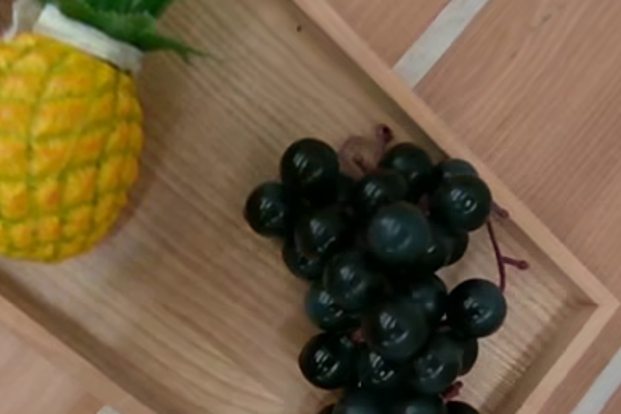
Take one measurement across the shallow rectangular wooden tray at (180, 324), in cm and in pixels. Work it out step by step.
Actual size ≈ 15.8 cm
Edge pixels: (87, 389), (352, 34)
Apparent size = √((352 - 87)² + (389 - 34)²) = 443 px
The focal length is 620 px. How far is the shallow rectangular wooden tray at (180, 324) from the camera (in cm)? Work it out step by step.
Depth = focal length × actual size / apparent size = 620 × 15.8 / 443 = 22.1 cm
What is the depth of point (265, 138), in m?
0.238
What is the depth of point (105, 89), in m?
0.176
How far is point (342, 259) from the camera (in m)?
0.198
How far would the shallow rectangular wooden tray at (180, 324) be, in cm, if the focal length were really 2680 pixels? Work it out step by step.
Depth = focal length × actual size / apparent size = 2680 × 15.8 / 443 = 95.6 cm
